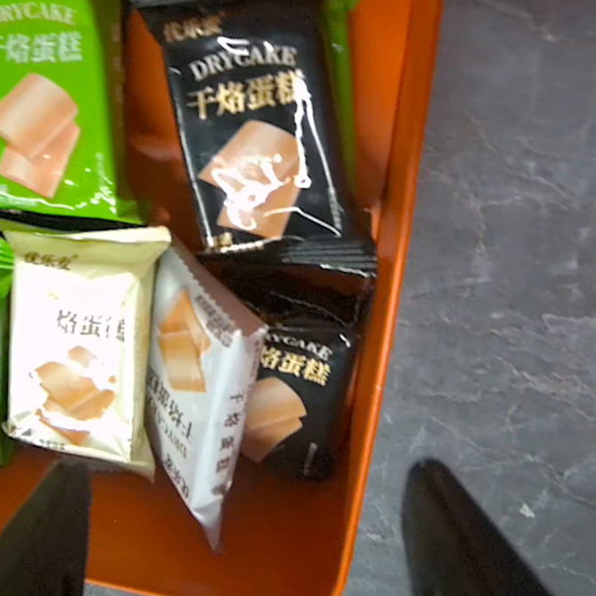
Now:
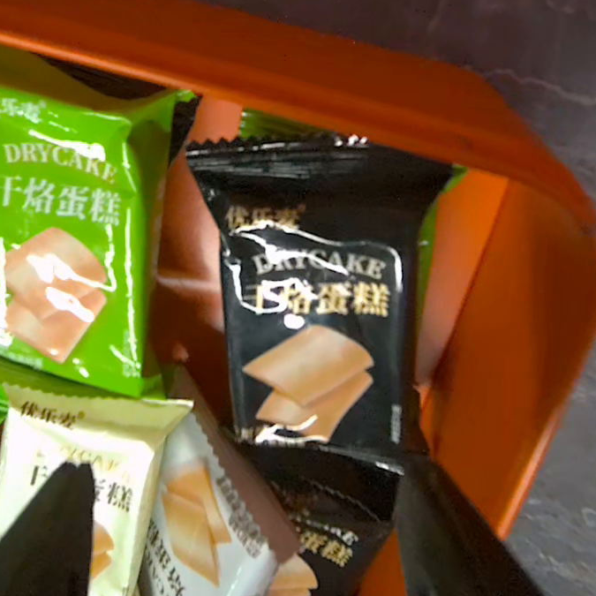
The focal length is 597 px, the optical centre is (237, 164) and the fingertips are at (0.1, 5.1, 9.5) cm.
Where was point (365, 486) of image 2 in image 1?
[331, 297]
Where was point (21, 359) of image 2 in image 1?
[19, 206]
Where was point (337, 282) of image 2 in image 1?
[261, 75]
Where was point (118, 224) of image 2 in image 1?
[81, 60]
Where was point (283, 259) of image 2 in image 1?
[214, 61]
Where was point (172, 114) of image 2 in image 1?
out of view
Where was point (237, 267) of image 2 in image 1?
[177, 77]
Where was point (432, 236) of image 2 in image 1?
[348, 40]
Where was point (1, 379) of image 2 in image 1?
[5, 230]
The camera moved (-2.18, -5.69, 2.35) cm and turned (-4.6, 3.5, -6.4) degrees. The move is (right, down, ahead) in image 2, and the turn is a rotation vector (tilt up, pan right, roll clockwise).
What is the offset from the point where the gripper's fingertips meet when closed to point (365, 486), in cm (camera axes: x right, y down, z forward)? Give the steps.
Match in image 1: (331, 297)
Lens distortion: small
Corrected for the turn = (331, 297) rotated by (4.6, -3.5, 6.4) degrees = (280, 254)
Parallax in y = 254 - 486 = -232 px
Pixels from centre = 254 - 164 = 90 px
Depth = (focal length * move down - pixels from centre * move ahead) / parallax = (597 * (-5.69) - 90 * 2.35) / (-232) = (-3396.93 - 211.5) / (-232) = -3608.43 / (-232) = 15.6 cm
Right of the camera ≈ 3.4 cm
Down from the camera ≈ 7.9 cm
From the fingertips = (right, down, depth) - fingertips = (3.4, 7.9, 15.6) - (0.1, 5.1, 9.5) = (3.3, 2.8, 6.1) cm
If I closed now, would that point be between the fingertips? no
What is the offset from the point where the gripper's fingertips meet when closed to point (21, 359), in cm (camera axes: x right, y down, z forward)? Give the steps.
Match in image 1: (19, 206)
Lens distortion: small
Corrected for the turn = (19, 206) rotated by (4.6, -3.5, 6.4) degrees = (-24, 131)
Parallax in y = 131 - 359 = -228 px
Pixels from centre = 131 - 164 = -33 px
Depth = (focal length * move down - pixels from centre * move ahead) / parallax = (597 * (-5.69) - (-33) * 2.35) / (-228) = (-3396.93 - (-77.55)) / (-228) = -3319.38 / (-228) = 14.6 cm
Right of the camera ≈ -5.3 cm
Down from the camera ≈ 4.5 cm
From the fingertips = (right, down, depth) - fingertips = (-5.3, 4.5, 14.6) - (0.1, 5.1, 9.5) = (-5.4, -0.6, 5.1) cm
If I closed now, would that point be between the fingertips? no
